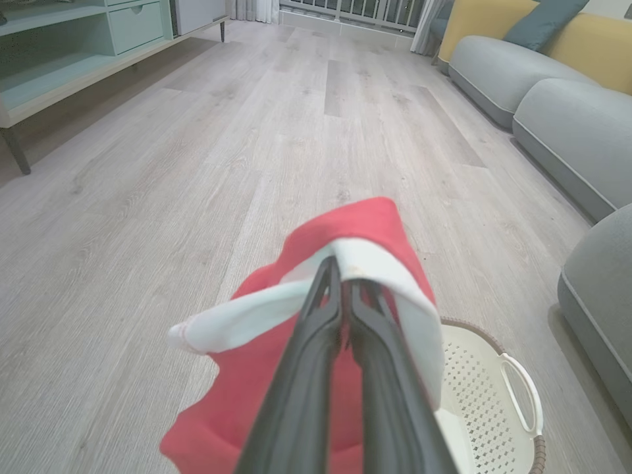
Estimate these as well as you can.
How far from the camera would you say point (14,204) is?
0.84 metres
Can you measure point (370,38) to point (582,387)?
3.75 metres
How far would I have to move to get from point (472,149) to point (567,113) in a straight line?
0.41 metres
How far is point (226,16) located from point (14,204)?
2.00 metres
Does the gap between the lens and point (472,149) exceed 0.9 metres?
Yes
When you look at this photo, can you tell me which of the two, point (582,387) or point (567,113), is positioned farther away from the camera that took it?
Point (567,113)
